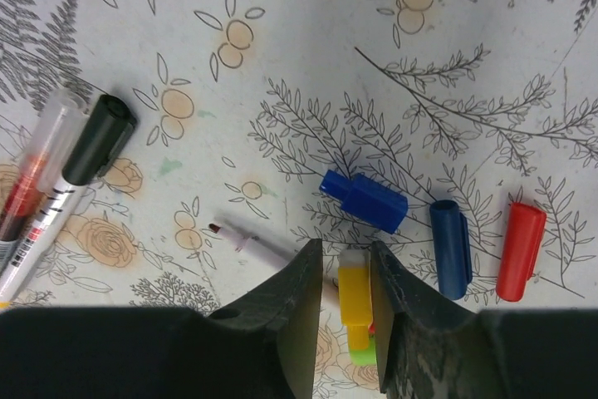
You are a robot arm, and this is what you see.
- If the green cap at pixel (362,358) had been mistakenly moved to exactly where the red cap at pixel (520,250) is, which way would it need to go back in the image, right or left?
- Left.
- If my eyes are on the red cap at pixel (520,250) and I'm where the camera is, should I glance right or left to spot the green cap at pixel (362,358)?
- Left.
